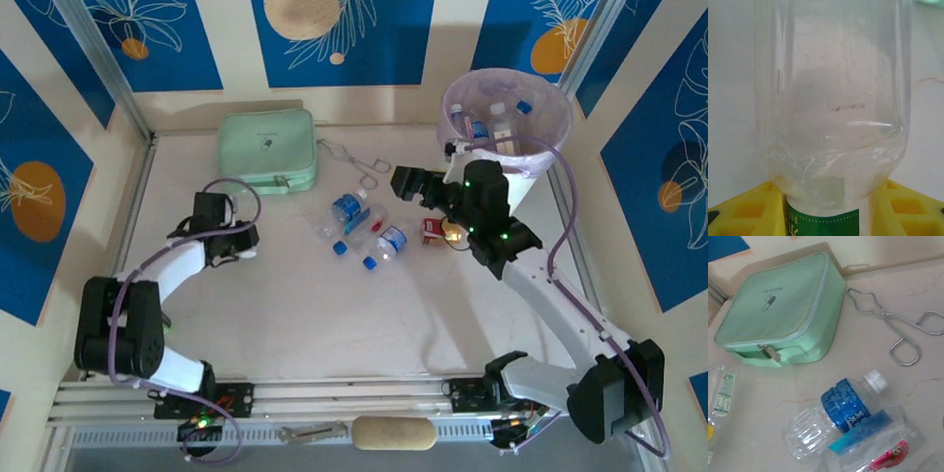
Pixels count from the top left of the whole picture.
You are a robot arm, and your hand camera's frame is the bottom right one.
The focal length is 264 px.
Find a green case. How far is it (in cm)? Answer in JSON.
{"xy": [782, 310], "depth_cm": 50.3}
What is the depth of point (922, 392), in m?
0.360
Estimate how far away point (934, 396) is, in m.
0.349
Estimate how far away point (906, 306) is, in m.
0.465
